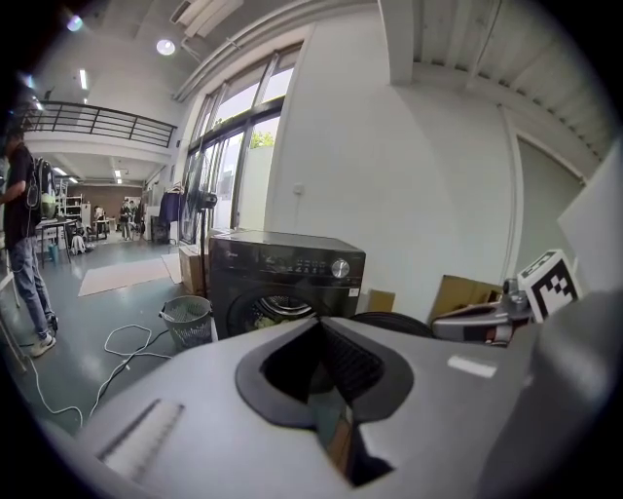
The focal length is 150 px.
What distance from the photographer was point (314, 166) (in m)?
1.203

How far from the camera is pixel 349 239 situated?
115.6cm

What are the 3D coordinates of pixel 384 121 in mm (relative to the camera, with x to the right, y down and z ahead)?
(567, -1039, 910)

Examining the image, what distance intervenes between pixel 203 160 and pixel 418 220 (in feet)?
12.546

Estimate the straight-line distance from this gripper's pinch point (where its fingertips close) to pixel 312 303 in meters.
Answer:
0.438

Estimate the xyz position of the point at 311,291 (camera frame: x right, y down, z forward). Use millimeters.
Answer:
(-9, 156, 508)

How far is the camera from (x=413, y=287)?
992 millimetres

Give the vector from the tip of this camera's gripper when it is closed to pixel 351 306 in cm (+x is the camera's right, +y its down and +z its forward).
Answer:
(13.8, 17.6, 43.4)

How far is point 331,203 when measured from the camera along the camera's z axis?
1.184 meters

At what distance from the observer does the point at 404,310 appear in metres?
1.028

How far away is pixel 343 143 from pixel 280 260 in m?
1.157

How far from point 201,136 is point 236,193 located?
7.043 ft

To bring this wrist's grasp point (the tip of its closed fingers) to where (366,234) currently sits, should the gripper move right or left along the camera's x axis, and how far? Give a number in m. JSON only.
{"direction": "right", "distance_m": 0.394}

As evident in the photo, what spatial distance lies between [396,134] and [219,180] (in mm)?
2721

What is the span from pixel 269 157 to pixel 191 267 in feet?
5.403

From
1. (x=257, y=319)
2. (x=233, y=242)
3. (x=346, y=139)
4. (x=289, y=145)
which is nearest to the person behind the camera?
(x=233, y=242)

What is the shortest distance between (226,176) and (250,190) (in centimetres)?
73.9

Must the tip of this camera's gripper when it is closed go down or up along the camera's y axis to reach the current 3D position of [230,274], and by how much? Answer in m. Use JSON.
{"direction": "down", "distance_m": 0.041}

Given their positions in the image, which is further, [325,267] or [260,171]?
[260,171]

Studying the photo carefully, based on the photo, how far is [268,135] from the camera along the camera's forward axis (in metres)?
1.736

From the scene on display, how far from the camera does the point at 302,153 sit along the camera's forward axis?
1239 millimetres

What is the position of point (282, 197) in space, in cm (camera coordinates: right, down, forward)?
(-31.0, -49.7, 137.1)

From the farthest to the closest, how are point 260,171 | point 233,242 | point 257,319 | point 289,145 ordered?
1. point 260,171
2. point 289,145
3. point 257,319
4. point 233,242

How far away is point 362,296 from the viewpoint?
0.967m

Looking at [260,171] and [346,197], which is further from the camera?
[260,171]

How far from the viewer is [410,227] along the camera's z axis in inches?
37.83

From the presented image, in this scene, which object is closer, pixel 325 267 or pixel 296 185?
pixel 325 267
